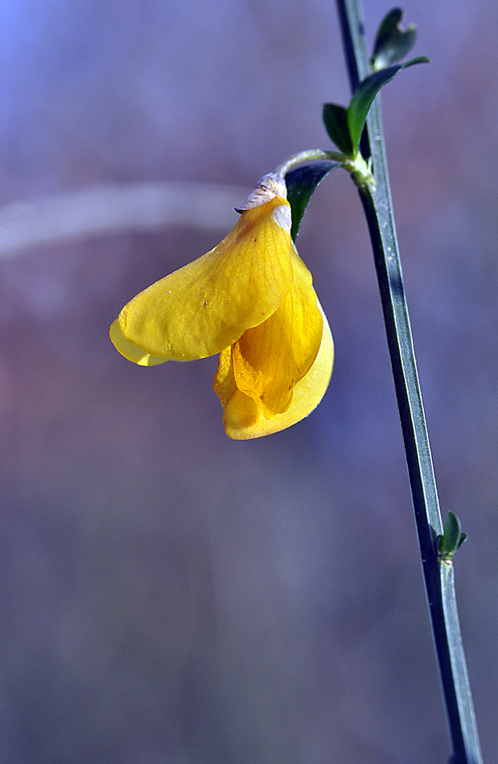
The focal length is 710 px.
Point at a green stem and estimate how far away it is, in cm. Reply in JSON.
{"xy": [306, 158], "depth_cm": 6.0}
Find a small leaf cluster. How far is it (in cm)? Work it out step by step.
Location: (370, 87)
Endpoints: (336, 145), (402, 11)
Span in pixels = √((402 - 336)² + (145 - 11)²) = 149 px
Real span ≈ 1.4 cm
Distance from the camera = focal length × real span / span in pixels = 710 × 1.4 / 149 = 6.7 cm
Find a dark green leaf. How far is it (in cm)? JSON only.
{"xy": [370, 95], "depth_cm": 6.1}
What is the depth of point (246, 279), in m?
0.053
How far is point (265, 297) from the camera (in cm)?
5.2
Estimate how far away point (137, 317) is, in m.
0.053
